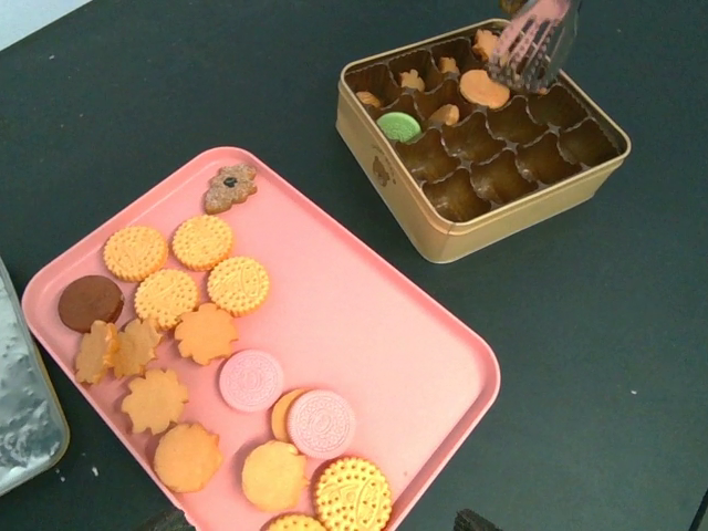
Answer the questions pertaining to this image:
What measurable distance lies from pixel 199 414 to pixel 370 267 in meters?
0.17

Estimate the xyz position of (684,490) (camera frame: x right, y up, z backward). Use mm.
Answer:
(214, -147, -325)

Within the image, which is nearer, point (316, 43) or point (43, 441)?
point (43, 441)

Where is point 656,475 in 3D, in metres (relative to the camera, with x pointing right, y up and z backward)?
(0.199, -0.138, -0.328)

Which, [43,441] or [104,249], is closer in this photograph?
[43,441]

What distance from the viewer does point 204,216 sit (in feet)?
1.24

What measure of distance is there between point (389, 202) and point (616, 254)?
190 mm

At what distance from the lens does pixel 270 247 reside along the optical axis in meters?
0.38

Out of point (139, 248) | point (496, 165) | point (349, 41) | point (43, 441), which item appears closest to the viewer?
point (43, 441)

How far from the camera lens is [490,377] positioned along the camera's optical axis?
34.2 cm

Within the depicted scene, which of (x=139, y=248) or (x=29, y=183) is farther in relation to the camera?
(x=29, y=183)

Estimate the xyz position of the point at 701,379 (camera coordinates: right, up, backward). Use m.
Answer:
(0.251, -0.083, -0.363)

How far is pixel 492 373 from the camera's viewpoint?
341 millimetres

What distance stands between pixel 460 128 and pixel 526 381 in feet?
0.67

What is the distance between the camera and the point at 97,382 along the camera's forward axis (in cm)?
30.2

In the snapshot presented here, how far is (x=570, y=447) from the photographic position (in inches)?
13.06

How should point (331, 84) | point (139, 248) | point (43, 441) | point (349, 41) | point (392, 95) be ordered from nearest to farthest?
1. point (43, 441)
2. point (139, 248)
3. point (392, 95)
4. point (331, 84)
5. point (349, 41)

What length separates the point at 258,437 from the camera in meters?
0.31

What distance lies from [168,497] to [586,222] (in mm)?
382

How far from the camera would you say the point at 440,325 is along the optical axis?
1.185 feet

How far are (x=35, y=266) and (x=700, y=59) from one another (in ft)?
2.22

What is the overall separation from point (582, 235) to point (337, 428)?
26.1 centimetres

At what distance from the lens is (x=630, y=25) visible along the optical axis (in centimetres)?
55.1
